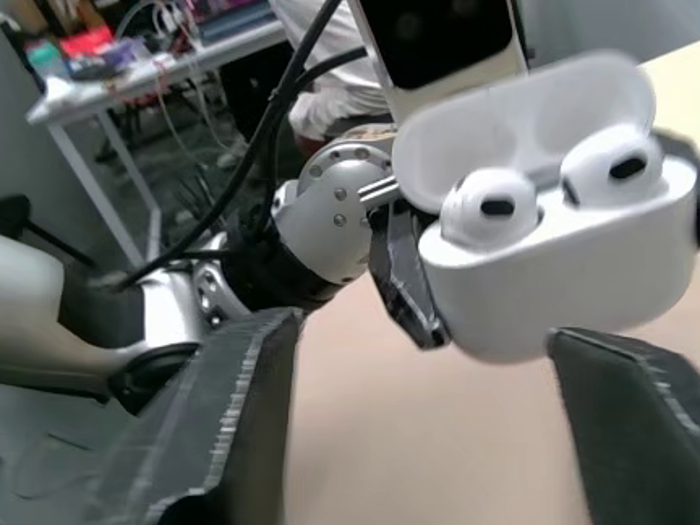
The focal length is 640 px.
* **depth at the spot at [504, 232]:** 12.7 cm
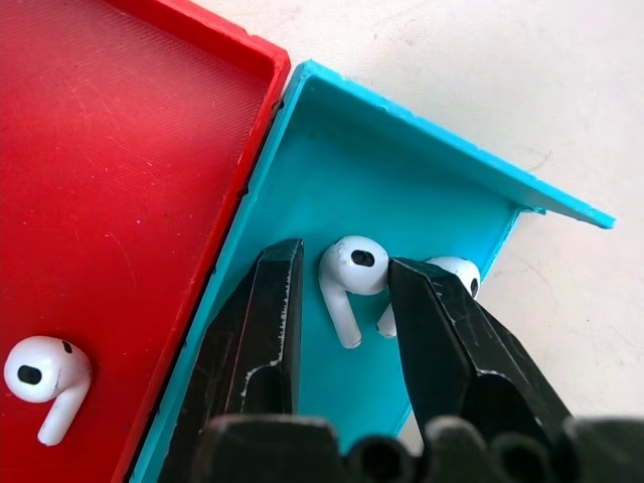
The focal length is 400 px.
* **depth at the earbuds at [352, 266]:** 9.5 cm
